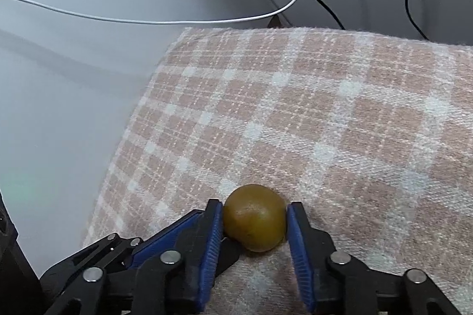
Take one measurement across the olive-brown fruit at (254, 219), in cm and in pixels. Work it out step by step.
Actual size ≈ 3.4 cm
Endpoints: (254, 184), (254, 251)
Apparent size = 251 − 184 = 67 px
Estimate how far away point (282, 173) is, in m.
0.139
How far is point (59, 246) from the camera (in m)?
0.230
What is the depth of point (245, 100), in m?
0.175
